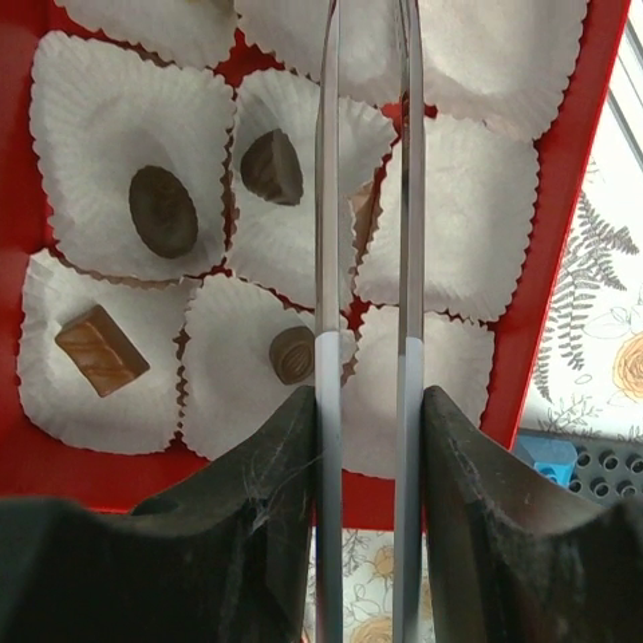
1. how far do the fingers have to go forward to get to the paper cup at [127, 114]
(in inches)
5
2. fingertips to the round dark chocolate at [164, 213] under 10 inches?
yes
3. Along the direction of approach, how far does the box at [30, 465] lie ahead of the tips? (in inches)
1
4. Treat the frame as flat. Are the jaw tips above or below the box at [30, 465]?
above
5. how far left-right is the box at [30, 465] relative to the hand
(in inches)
left 5
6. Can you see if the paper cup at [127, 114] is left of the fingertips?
yes
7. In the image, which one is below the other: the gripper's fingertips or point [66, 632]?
point [66, 632]
